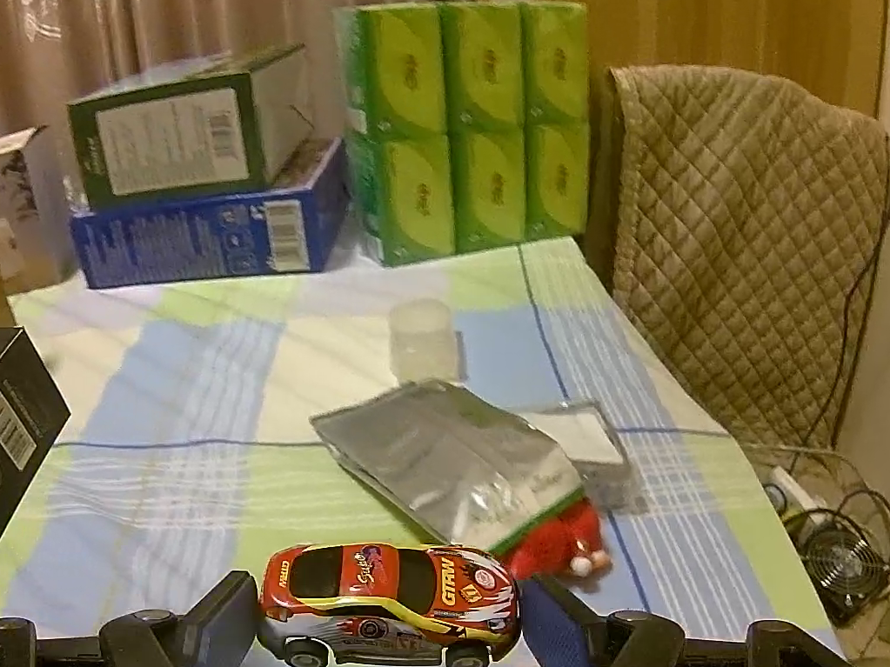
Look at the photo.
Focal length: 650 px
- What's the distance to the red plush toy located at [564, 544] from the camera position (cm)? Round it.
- 32 centimeters.
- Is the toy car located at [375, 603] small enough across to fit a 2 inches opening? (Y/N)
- Y.
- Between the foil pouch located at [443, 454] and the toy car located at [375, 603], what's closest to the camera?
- The toy car.
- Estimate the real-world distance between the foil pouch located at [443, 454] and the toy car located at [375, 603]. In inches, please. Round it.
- 9 inches.
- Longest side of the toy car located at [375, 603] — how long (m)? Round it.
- 0.05 meters.
